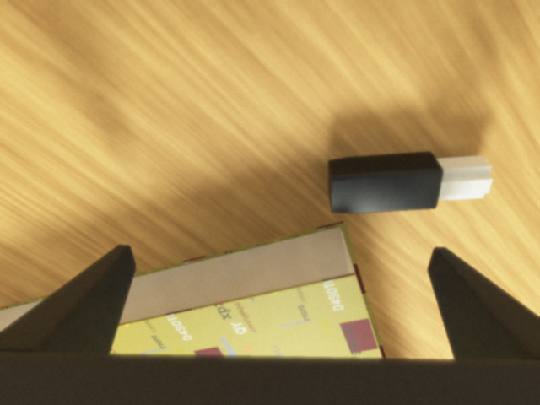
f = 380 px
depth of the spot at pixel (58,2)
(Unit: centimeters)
Approximately 10.0cm
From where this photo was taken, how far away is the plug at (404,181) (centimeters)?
Approximately 11.3cm
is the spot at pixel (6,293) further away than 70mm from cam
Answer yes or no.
Yes
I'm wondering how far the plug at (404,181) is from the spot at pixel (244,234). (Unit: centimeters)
Approximately 6.2cm
